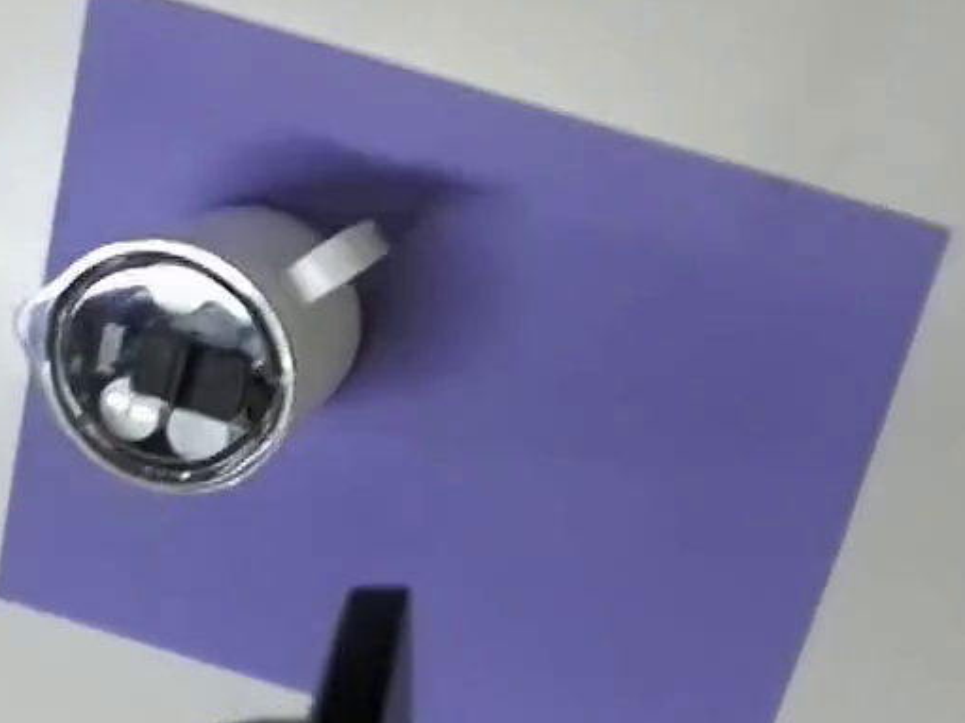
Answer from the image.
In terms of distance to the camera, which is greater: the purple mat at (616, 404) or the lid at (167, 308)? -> The purple mat
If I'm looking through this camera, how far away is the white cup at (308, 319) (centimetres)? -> Approximately 46.4 centimetres
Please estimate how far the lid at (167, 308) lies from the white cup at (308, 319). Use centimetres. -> Approximately 4.6 centimetres
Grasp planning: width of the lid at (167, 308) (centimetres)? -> Approximately 8.6 centimetres
